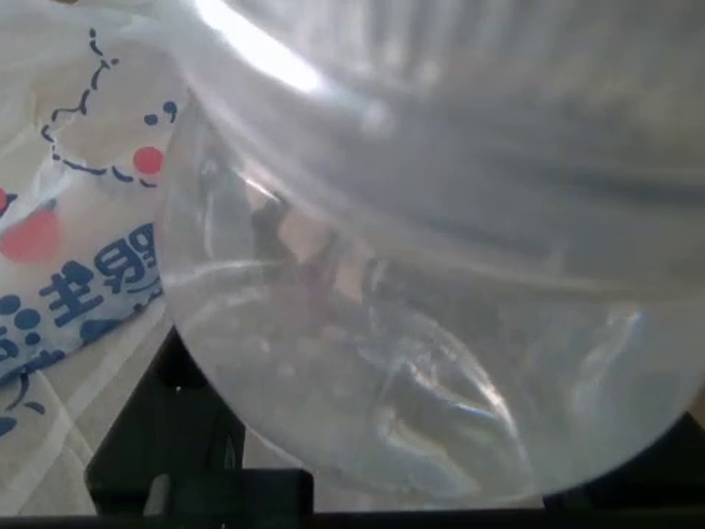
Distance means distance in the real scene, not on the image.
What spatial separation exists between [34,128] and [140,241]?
0.065m

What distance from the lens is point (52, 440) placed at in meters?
0.167

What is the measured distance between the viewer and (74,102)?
20.3 centimetres

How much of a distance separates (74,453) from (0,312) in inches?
2.45

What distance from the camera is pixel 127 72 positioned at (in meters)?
0.210

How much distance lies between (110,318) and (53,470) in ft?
0.200

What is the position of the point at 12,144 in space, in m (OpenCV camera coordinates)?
(-0.142, -0.050, 0.193)

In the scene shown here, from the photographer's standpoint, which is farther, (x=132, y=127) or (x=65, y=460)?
(x=132, y=127)

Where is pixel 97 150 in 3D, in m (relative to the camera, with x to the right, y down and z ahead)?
(-0.111, -0.050, 0.204)

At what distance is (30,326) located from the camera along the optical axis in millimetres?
183

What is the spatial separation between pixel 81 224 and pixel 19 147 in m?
0.042

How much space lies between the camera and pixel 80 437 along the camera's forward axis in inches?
6.65

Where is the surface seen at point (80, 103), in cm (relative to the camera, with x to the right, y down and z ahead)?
(-11.9, -7.1, 20.4)

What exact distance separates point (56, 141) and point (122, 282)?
0.067m

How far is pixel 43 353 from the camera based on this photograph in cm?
18.5

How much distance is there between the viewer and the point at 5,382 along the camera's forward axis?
0.590 feet

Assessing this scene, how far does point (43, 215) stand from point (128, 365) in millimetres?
71

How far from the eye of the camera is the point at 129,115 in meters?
0.212

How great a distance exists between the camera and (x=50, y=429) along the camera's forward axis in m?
0.170
